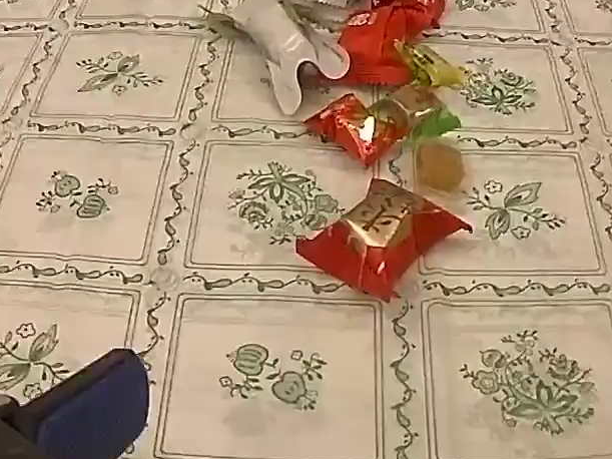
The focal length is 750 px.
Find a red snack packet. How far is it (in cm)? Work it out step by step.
Pixel: (393, 225)
Endpoints: (336, 277), (425, 199)
Span in the image = √((425 − 336)² + (277 − 199)²) = 118 px
Physical span ≈ 4.8 cm
Distance = focal length × physical span ÷ span in the image = 750 × 4.8 ÷ 118 = 30.5 cm
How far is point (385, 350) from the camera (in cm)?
29.4
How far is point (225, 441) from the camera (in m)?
0.262
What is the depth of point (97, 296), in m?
0.298
